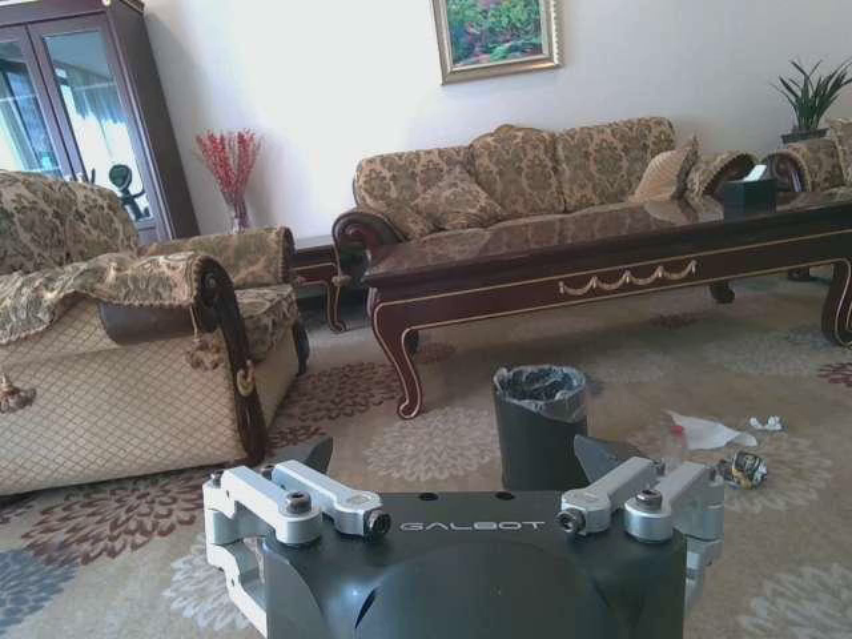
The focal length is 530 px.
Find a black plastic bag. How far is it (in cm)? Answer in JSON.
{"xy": [539, 385], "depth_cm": 134.0}
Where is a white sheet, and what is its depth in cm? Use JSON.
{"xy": [704, 433], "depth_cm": 138.3}
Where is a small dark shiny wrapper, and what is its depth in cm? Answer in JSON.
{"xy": [740, 466], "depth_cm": 118.9}
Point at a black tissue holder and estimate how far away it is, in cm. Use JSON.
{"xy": [750, 192], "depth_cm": 183.1}
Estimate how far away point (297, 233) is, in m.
3.599
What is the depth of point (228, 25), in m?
3.284
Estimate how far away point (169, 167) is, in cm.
326.9
